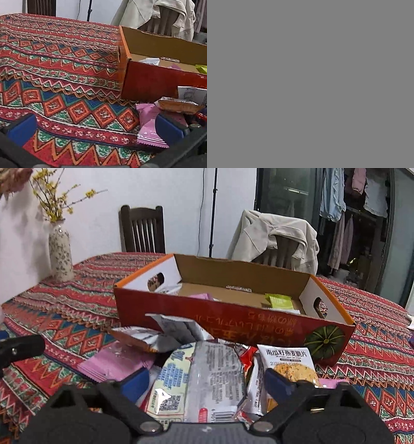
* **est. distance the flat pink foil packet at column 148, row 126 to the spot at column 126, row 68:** 9.9 cm
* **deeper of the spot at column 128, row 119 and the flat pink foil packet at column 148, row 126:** the spot at column 128, row 119
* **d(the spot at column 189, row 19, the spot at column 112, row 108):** 119.8 cm
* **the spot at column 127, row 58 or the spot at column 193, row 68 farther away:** the spot at column 193, row 68
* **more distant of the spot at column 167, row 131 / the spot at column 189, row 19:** the spot at column 189, row 19
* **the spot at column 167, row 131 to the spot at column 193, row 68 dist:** 43.3 cm
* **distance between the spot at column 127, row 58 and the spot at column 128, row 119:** 9.0 cm
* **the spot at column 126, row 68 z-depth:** 27.9 cm
